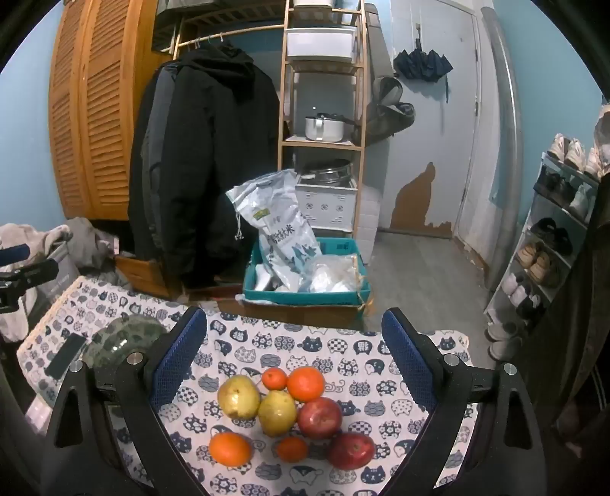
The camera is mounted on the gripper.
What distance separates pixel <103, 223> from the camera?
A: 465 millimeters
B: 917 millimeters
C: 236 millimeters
B

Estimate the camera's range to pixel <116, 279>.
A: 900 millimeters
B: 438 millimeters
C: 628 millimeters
A

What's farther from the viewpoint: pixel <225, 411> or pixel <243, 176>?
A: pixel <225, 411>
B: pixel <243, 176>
B

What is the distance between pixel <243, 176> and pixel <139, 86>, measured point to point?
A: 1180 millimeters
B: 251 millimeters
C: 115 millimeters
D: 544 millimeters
D

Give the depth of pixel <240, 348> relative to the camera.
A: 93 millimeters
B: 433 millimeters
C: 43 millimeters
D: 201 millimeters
B

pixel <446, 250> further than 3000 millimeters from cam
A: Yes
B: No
B

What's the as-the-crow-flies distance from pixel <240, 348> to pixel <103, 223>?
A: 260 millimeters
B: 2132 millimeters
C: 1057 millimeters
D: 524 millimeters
C

